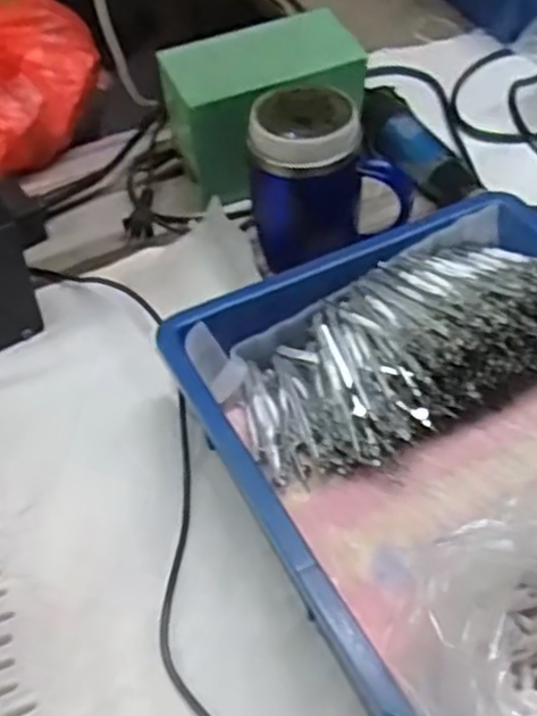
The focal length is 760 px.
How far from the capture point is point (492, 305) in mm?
516

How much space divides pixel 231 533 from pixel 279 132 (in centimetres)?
29.6

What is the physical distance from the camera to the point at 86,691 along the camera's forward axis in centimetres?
42.7

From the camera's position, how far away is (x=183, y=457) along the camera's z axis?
1.753ft

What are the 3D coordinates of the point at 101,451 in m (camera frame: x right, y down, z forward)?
(-0.123, 0.070, 0.556)

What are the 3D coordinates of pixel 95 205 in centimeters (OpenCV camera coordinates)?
(-16.4, -14.1, 76.0)

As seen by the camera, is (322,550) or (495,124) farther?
(495,124)

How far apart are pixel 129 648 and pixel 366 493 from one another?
184mm

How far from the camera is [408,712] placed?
0.329 m

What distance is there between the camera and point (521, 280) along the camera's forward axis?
0.530m

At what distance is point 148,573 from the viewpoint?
0.478 meters

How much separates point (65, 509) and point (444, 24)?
2.404 ft

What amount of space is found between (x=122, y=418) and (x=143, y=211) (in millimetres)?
226

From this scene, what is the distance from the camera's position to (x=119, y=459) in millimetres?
549

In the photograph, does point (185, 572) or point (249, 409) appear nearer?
point (185, 572)

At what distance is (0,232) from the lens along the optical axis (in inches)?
23.69

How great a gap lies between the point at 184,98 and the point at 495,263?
0.971 feet

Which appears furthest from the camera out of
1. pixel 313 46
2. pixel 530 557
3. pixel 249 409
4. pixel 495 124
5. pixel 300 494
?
pixel 495 124

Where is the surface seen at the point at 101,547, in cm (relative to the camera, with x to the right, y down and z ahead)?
(-11.1, 12.6, 49.5)

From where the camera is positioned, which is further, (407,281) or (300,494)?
(407,281)

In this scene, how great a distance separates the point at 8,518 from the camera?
51.4cm

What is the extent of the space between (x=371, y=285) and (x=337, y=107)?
0.135 meters

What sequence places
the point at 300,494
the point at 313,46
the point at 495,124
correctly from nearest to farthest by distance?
the point at 300,494 → the point at 313,46 → the point at 495,124
